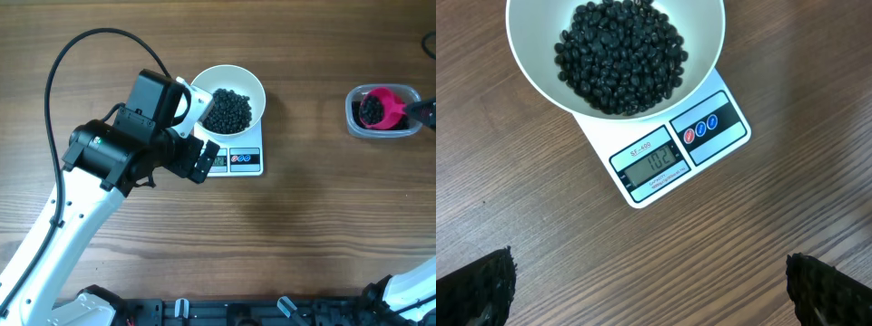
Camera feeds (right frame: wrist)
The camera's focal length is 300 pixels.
**Question:** Shift needed to aim at the bowl at [535, 46], excluding any forward motion (cm)? Use signs: + is right and down.
**Answer:** -10.4, -5.3

**Question:** how far do the fingers have to go forward to get to the bowl at [535, 46]
I need it in cm.
**Answer:** 19.7

